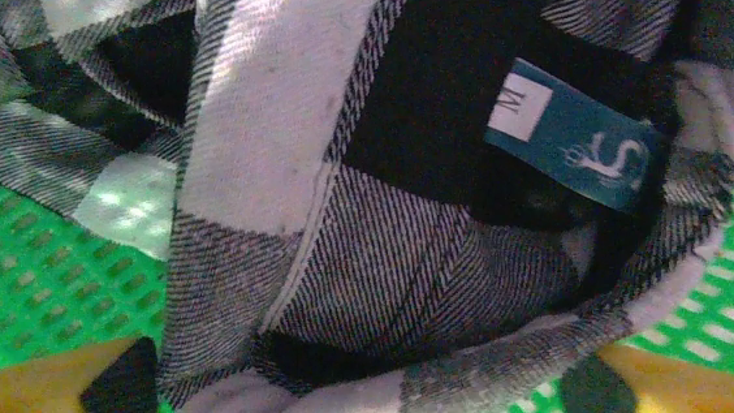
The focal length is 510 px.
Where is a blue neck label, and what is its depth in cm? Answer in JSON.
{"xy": [575, 134], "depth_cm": 8.6}
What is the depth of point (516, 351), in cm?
8.3
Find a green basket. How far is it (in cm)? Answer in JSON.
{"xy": [16, 250], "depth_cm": 14.6}
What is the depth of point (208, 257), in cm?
7.4
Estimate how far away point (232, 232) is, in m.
0.07
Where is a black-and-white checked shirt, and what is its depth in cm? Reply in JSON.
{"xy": [328, 121], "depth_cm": 7.3}
